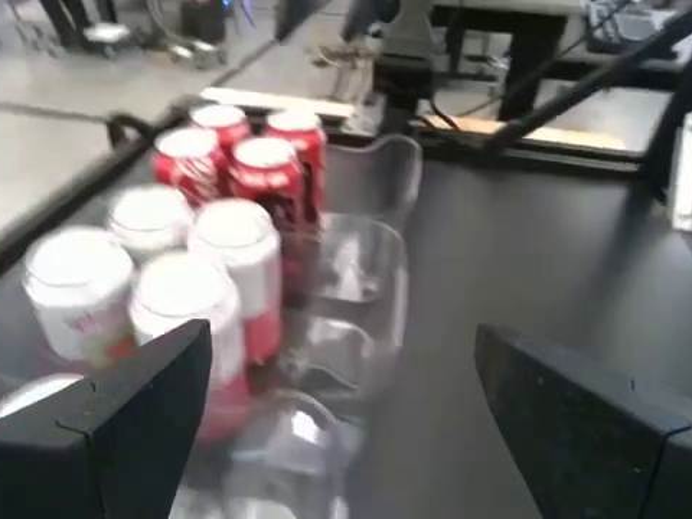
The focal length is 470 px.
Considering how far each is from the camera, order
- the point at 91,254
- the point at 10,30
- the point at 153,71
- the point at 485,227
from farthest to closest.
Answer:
the point at 10,30
the point at 153,71
the point at 485,227
the point at 91,254

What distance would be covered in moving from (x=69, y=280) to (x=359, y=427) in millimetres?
225

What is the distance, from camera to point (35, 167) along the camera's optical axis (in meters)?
2.207

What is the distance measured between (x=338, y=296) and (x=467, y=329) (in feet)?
0.408

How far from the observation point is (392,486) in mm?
315

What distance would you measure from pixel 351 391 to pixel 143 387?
1.040 feet

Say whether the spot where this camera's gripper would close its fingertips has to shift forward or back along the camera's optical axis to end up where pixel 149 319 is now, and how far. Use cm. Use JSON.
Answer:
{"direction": "forward", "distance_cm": 15.3}

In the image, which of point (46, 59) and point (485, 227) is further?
point (46, 59)

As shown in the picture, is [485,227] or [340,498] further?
[485,227]

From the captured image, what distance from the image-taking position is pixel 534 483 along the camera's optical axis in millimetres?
89

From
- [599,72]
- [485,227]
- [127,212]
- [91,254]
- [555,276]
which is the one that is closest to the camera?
[91,254]

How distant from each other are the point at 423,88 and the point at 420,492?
0.556 metres

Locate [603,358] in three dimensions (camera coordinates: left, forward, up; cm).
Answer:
(-22.4, 42.6, -8.7)

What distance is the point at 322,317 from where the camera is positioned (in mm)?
434

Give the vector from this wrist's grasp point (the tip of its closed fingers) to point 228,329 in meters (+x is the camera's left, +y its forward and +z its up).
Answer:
(0.073, 0.172, -0.023)

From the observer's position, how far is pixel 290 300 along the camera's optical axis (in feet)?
1.476

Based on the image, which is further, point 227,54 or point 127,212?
point 227,54

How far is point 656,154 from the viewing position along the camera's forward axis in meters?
0.672

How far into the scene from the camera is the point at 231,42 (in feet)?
12.660

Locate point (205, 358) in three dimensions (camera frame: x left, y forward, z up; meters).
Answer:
(0.031, 0.099, -0.022)

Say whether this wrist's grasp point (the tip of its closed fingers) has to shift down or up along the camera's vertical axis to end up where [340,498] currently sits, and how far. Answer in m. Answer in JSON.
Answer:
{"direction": "down", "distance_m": 0.137}

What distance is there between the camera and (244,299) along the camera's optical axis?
327 mm

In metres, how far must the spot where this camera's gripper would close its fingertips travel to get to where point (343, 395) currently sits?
0.273

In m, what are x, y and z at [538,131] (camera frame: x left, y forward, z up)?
(-0.292, 0.739, 0.195)

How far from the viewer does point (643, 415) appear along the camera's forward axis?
0.222 ft

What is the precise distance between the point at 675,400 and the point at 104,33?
14.612ft

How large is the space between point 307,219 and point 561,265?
0.282m
